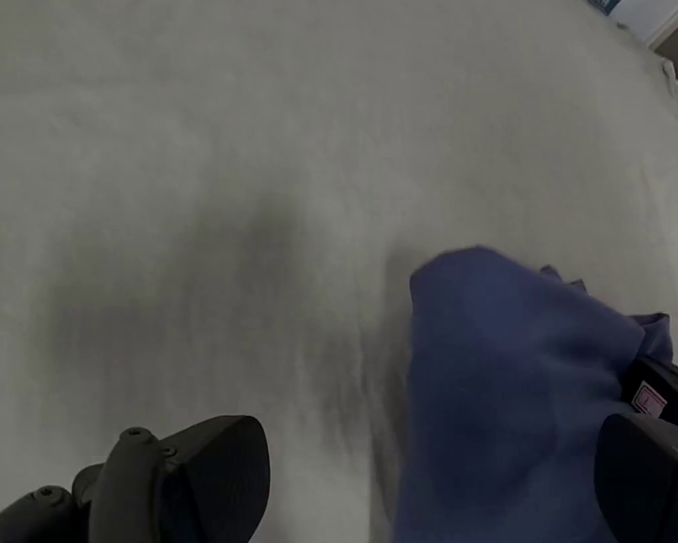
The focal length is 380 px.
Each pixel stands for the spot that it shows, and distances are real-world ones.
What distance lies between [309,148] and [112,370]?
0.461ft

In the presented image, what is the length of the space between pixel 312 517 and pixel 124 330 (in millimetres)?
100

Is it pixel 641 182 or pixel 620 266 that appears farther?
pixel 641 182

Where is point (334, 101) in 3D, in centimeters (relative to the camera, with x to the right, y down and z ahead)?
(-0.6, -10.1, 21.3)

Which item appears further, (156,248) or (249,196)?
(249,196)

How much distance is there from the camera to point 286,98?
203mm

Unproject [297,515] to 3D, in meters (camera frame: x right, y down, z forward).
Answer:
(-0.021, 0.094, 0.129)

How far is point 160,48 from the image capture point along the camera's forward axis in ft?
0.618

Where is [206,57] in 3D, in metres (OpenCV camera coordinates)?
(-0.086, -0.123, 0.196)

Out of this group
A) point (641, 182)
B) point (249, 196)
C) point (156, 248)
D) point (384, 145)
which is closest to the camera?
point (156, 248)

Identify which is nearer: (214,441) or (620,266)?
(214,441)

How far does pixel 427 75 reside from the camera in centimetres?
25.3

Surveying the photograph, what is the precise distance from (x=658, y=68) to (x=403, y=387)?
3.502ft

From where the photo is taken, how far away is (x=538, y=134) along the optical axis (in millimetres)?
274

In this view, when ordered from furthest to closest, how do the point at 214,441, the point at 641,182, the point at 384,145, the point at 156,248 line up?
the point at 641,182, the point at 384,145, the point at 156,248, the point at 214,441

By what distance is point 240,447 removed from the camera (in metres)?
0.094

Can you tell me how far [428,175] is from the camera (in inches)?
8.41

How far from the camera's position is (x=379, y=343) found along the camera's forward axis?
16.6 centimetres

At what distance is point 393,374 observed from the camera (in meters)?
0.163

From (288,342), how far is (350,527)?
0.080 metres

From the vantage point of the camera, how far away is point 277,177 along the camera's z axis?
0.181 metres

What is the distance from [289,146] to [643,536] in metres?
0.209

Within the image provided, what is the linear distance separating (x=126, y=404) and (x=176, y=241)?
0.068m
